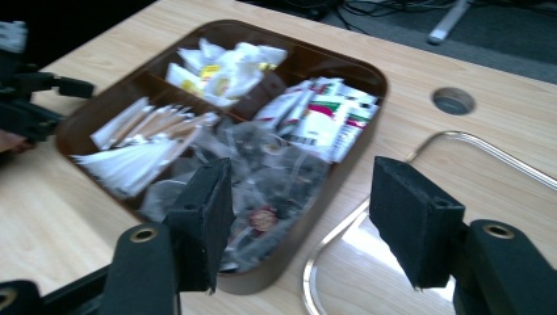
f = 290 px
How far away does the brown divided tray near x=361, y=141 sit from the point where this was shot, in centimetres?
26.1 cm

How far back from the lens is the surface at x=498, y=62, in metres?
1.347 m

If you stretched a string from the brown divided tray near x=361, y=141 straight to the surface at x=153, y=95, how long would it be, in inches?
9.8 in

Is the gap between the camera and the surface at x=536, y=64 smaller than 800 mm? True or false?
false

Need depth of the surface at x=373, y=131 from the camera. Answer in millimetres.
299 mm

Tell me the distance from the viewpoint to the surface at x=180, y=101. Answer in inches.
12.6 in

